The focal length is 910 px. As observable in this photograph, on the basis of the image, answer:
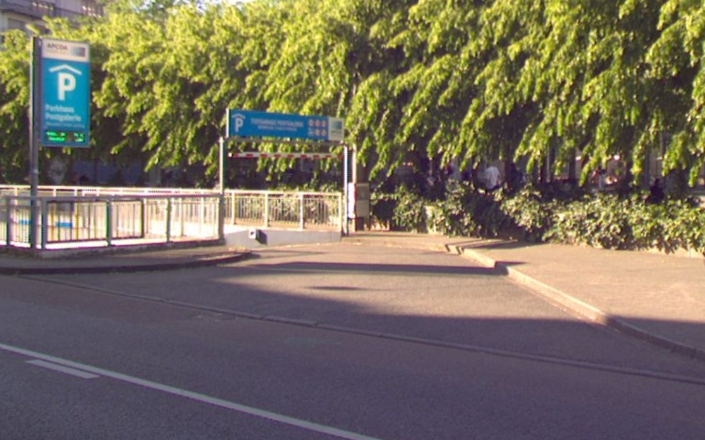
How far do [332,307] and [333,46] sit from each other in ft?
41.6

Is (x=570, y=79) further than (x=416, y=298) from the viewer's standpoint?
Yes

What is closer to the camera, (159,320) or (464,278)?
(159,320)

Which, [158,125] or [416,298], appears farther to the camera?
[158,125]

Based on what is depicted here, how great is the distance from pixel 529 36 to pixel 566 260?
5.02 meters

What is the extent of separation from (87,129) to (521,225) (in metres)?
9.03

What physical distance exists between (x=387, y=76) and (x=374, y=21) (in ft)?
9.64

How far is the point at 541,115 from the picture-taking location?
18.3m

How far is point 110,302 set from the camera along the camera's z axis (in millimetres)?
12348

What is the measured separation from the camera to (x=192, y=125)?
104 ft

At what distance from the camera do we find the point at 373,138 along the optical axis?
23.3m

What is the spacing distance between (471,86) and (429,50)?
5.86 ft

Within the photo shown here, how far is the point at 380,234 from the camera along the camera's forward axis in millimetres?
23399

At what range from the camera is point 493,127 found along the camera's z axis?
19.3 m

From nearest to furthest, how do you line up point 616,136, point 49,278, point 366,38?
point 49,278 → point 616,136 → point 366,38

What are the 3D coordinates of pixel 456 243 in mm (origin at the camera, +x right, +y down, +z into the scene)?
(2259, 477, 19680)

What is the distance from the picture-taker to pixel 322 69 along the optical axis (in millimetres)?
23255

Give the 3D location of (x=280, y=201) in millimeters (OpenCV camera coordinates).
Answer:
(-2216, -606, 29212)

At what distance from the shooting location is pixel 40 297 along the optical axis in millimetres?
12601

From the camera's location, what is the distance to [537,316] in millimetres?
10330

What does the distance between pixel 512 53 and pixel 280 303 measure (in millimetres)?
8593

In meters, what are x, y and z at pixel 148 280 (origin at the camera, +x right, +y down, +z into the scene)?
(-3.19, 0.90, 14.73)

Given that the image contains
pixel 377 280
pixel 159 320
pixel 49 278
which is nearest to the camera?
pixel 159 320
